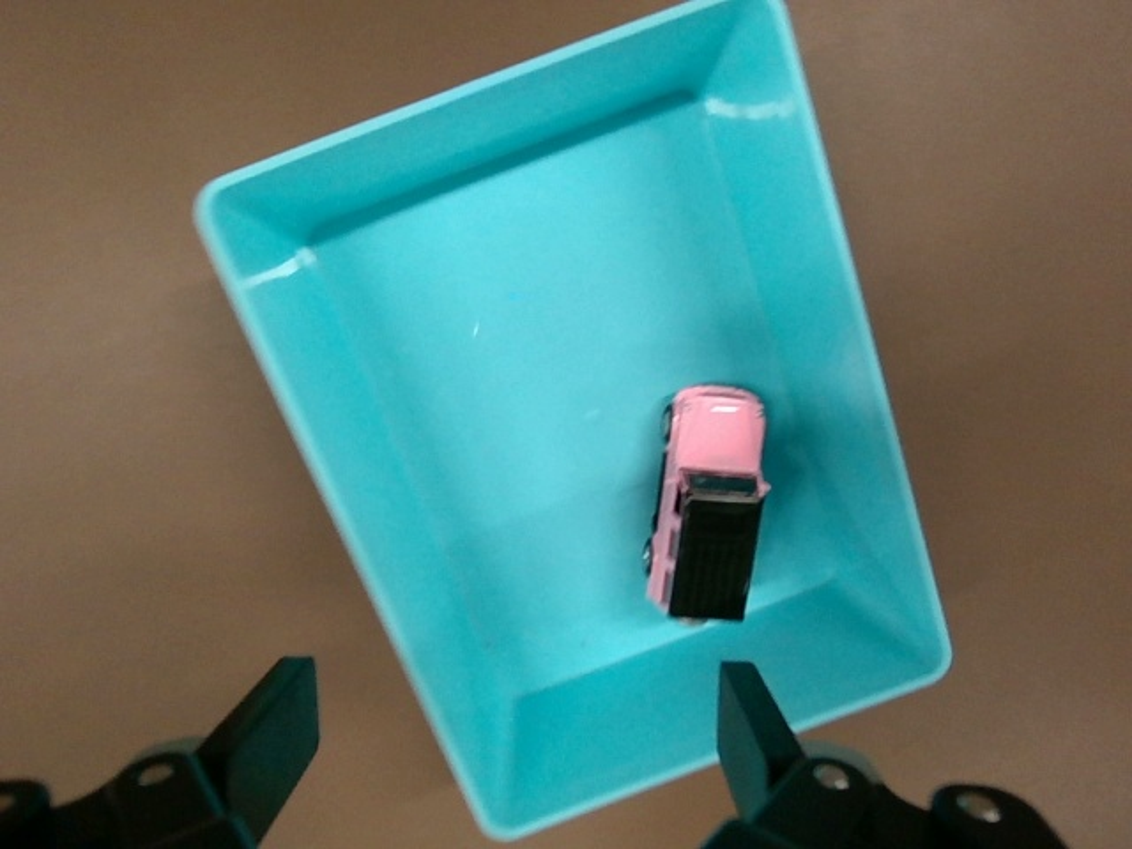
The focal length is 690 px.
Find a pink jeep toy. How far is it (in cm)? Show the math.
Position in the image: (713, 487)
Edge pixels: (691, 620), (726, 385)
Size in pixels = √((726 - 691)² + (620 - 385)²) = 238 px
Actual size ≈ 12.5 cm
Depth = focal length × actual size / size in pixels = 690 × 12.5 / 238 = 36.2 cm
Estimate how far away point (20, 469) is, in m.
0.369
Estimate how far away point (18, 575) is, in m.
0.380
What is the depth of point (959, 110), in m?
0.365
